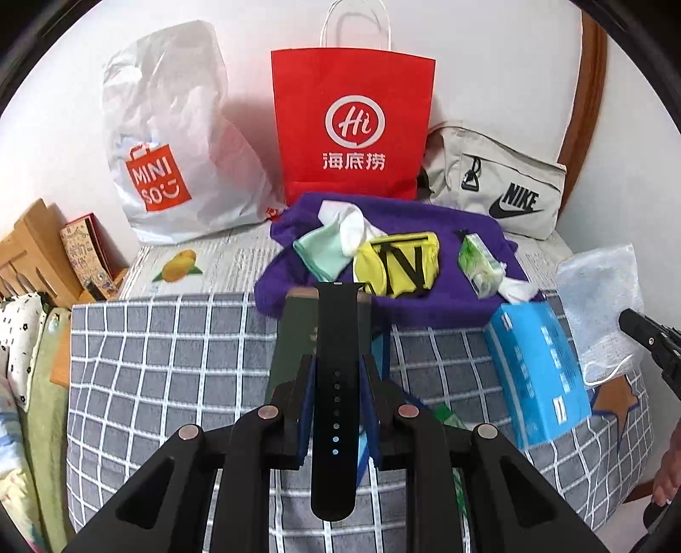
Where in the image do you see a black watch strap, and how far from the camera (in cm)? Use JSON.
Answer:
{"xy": [336, 340], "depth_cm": 12.8}

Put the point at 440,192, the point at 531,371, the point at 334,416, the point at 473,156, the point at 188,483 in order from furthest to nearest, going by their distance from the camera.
the point at 440,192, the point at 473,156, the point at 531,371, the point at 334,416, the point at 188,483

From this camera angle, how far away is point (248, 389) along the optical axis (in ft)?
0.768

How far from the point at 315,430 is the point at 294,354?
0.323 ft

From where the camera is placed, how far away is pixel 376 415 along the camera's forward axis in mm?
79

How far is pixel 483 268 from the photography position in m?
0.290

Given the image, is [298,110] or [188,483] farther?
[298,110]

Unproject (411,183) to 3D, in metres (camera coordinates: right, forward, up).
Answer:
(0.127, 0.399, 0.189)

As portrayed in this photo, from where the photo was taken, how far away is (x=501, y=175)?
0.357 meters

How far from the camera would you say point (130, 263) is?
0.584 metres

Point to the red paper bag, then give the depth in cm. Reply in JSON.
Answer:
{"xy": [353, 127], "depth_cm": 32.1}

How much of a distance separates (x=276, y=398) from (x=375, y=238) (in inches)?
9.24

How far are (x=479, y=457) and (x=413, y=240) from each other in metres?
0.272

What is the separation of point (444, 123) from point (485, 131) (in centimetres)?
7.5

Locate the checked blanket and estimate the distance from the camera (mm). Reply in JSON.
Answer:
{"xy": [170, 362], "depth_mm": 243}

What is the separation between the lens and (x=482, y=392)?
9.32 inches

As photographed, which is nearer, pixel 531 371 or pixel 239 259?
pixel 531 371

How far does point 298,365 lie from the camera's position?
0.192 meters

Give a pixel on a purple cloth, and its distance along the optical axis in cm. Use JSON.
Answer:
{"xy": [447, 229], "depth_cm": 40.4}

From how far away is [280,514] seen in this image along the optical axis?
0.505ft

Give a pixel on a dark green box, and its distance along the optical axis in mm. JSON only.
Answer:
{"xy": [294, 340], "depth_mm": 206}

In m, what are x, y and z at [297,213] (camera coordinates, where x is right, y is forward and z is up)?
(-0.055, 0.358, 0.117)
